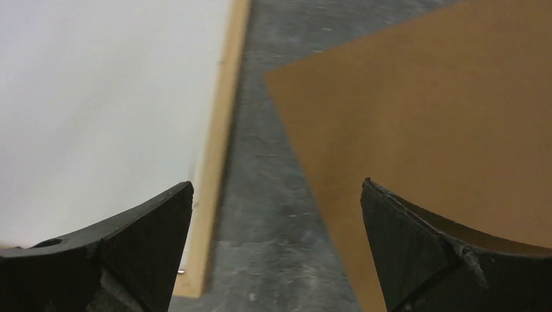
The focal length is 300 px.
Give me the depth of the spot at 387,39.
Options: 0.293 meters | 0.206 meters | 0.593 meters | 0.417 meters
0.293 meters
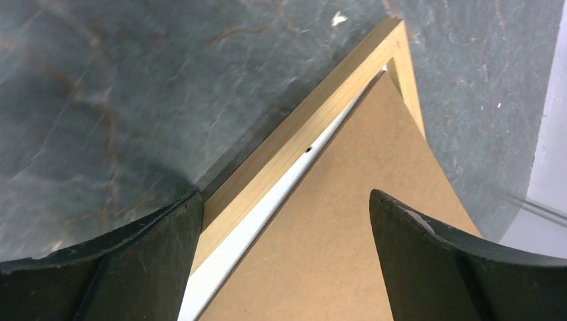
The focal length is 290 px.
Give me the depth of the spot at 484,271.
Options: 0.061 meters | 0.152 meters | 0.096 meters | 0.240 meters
0.061 meters
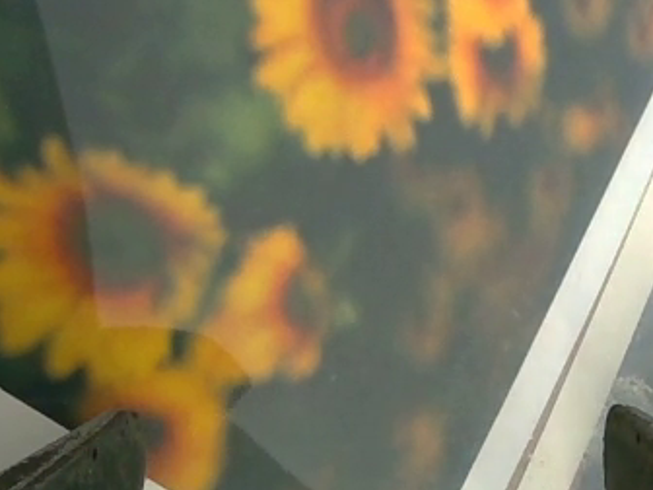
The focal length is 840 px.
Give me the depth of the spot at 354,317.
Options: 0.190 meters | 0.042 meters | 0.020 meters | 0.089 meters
0.190 meters
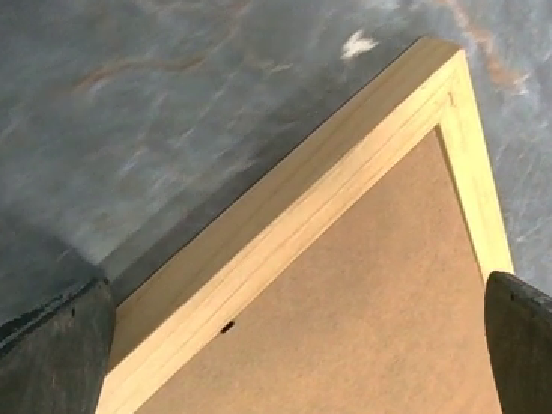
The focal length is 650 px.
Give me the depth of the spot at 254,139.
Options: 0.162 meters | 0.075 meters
0.162 meters
